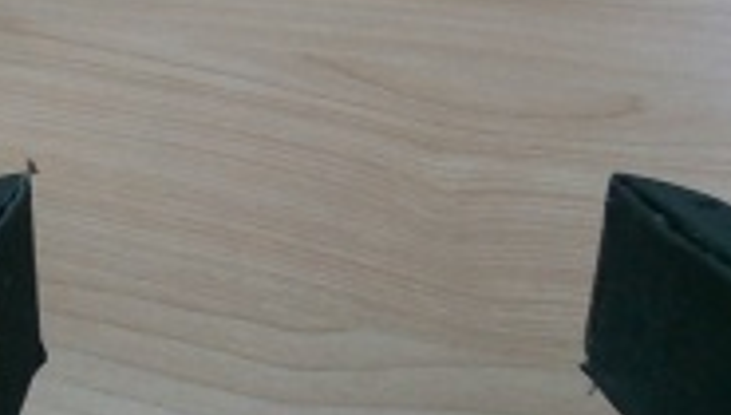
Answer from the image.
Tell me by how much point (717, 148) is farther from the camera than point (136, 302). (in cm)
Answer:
Around 4.1 cm.
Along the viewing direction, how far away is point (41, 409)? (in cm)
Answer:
Around 18.5 cm.
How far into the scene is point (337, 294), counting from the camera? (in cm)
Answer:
Around 20.9 cm.
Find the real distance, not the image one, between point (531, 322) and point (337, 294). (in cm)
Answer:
Around 4.5 cm.
